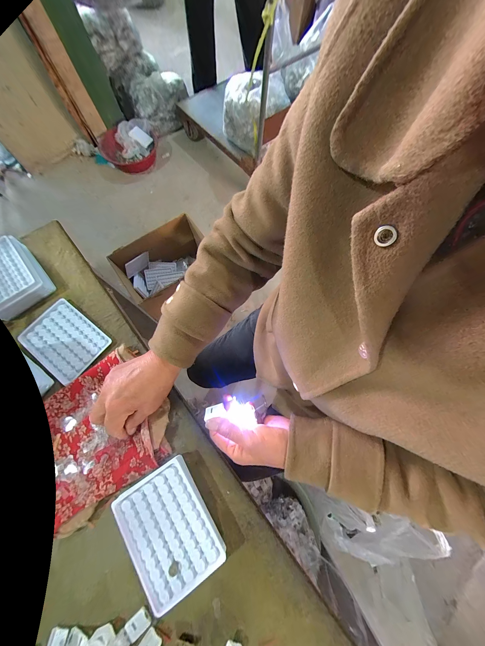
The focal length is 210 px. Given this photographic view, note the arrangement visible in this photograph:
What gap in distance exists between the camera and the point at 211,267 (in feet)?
0.949

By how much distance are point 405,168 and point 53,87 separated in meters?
1.657

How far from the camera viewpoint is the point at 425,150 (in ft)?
0.314

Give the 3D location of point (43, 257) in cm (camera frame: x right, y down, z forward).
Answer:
(-37.5, -12.4, 40.0)

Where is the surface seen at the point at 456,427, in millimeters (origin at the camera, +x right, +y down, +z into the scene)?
(160, 78, 159)

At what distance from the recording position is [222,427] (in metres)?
0.264

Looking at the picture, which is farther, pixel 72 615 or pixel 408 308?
pixel 72 615

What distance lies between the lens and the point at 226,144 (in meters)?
1.284

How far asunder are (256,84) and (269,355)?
125.7cm

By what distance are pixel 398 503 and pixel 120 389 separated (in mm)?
329

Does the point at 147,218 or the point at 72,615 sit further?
the point at 147,218

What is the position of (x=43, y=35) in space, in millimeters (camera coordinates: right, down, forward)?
(-809, -1167, 862)

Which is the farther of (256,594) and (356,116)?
(256,594)

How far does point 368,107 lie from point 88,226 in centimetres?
157.9

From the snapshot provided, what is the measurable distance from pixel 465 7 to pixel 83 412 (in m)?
0.486

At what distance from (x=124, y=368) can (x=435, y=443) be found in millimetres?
333

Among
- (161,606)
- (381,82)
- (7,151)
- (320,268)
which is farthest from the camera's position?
(7,151)

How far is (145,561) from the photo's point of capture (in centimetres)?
25.3

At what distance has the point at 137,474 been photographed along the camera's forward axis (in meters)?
0.292

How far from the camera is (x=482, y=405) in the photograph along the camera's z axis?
148mm

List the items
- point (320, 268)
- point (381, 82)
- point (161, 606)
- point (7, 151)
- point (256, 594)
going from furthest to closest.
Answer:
point (7, 151)
point (256, 594)
point (161, 606)
point (320, 268)
point (381, 82)

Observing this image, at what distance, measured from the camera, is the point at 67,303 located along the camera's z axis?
1.215 feet

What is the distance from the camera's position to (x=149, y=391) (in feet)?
0.888
